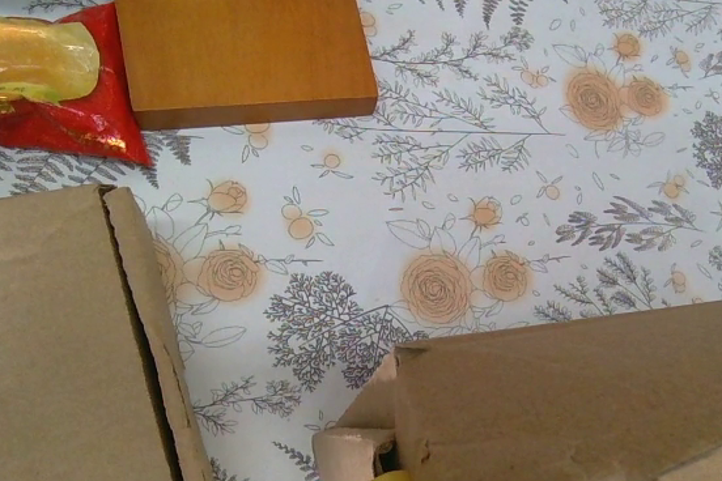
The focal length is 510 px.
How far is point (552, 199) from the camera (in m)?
0.307
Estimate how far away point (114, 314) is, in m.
0.184
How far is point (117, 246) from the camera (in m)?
0.190
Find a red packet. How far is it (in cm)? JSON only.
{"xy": [68, 116], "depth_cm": 22.3}
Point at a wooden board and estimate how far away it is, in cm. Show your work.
Position in the image: (240, 52)
Edge pixels: (126, 65), (367, 50)
Size in pixels = √((367 - 126)² + (65 - 50)²) = 241 px
True size ≈ 11.8 cm
Distance from the camera = focal length · true size / size in pixels = 510 · 11.8 / 241 = 25.0 cm
